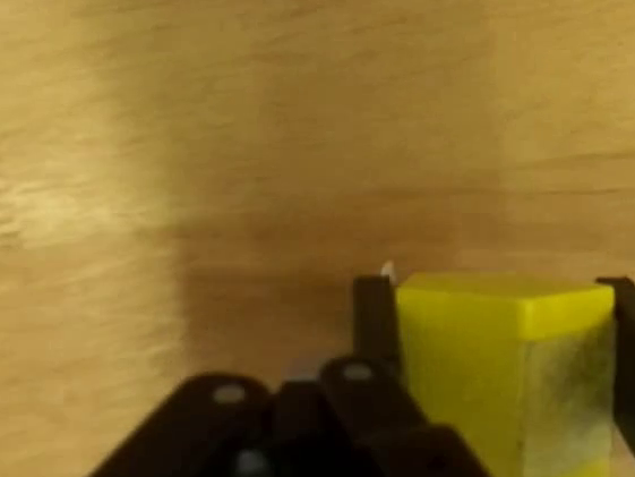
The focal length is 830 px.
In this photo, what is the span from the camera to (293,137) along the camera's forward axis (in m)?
0.18

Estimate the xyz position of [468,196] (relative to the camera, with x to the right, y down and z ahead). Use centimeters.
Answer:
(3.5, -1.0, 19.0)

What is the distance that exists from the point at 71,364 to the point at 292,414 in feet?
0.28

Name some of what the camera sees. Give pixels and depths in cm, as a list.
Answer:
- yellow faceted block [466, 360]: 14.2 cm

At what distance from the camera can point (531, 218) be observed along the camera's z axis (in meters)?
0.19

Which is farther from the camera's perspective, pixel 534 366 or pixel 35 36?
pixel 35 36

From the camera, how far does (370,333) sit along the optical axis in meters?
0.14

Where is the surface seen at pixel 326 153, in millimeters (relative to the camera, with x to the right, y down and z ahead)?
(2, -19, 186)

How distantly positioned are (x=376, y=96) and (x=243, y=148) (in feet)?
0.10

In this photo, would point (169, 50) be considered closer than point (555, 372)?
No

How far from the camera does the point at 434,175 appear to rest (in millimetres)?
189

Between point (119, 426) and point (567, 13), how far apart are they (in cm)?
13.8

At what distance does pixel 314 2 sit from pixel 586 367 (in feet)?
0.31

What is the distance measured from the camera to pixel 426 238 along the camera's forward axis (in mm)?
191

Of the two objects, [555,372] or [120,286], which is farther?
[120,286]

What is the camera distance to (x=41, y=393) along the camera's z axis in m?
0.19

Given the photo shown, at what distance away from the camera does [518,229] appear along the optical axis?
0.19 meters

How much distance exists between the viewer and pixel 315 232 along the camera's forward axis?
0.19 meters
